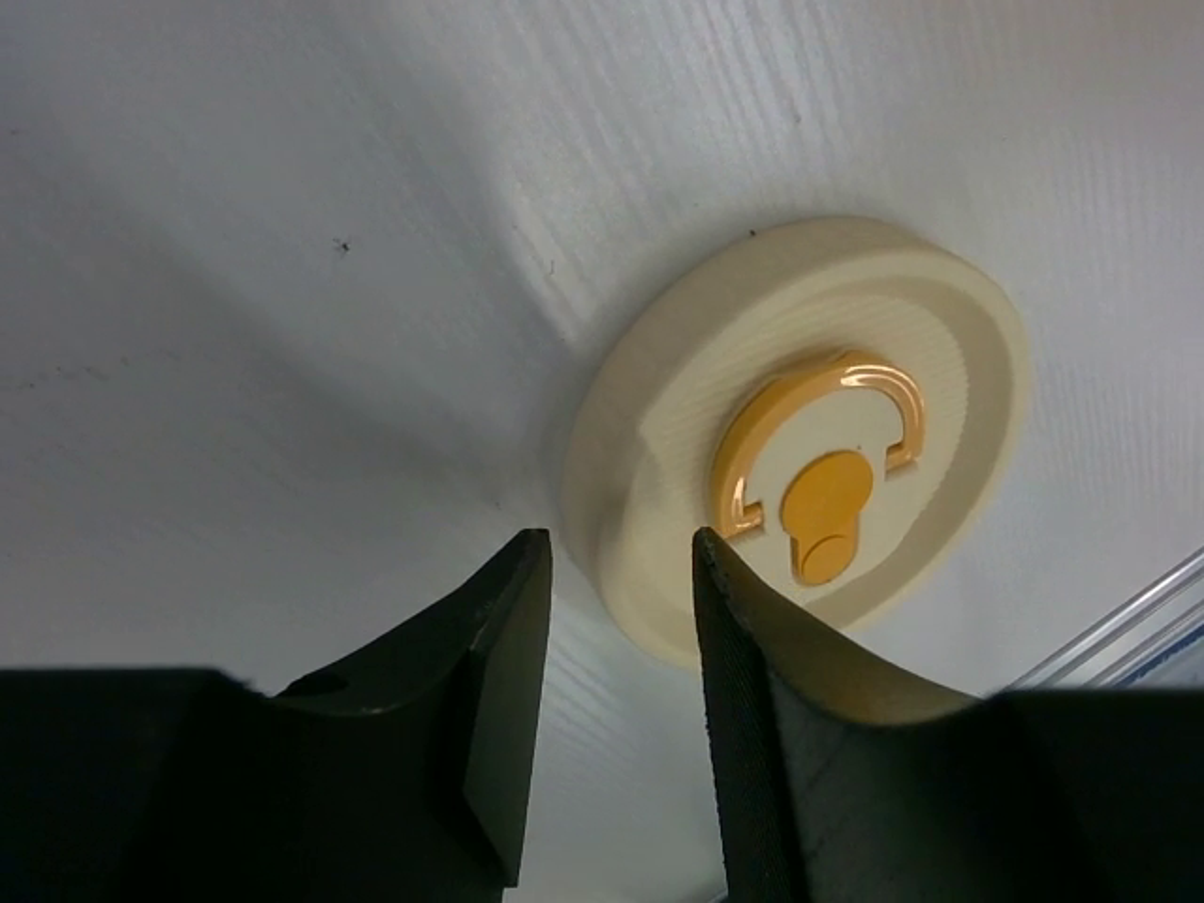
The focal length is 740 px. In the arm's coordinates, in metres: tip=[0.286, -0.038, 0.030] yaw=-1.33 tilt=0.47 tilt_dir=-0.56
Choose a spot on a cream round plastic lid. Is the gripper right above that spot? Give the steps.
Cream round plastic lid: at (817, 396)
Going straight down, the gripper lands at: (606, 530)
Gap right in the image: about 0.047 m
Gap up in the image: about 0.023 m
Image right, in the arm's axes = (cos(yaw), sin(yaw)) = (cos(-1.33), sin(-1.33)) = (0.238, -0.971)
Image up, in the arm's axes = (-sin(yaw), cos(yaw)) = (0.971, 0.238)
Move = gap right * image right + gap up * image up = 0.047 * (0.238, -0.971) + 0.023 * (0.971, 0.238) = (0.034, -0.040) m
New position = tip + move = (0.286, -0.038) + (0.034, -0.040) = (0.320, -0.078) m
Distance to move = sqrt(0.034^2 + (-0.040)^2) = 0.052 m
Lined up (within 0.02 m)? 0.052 >= 0.02, so no
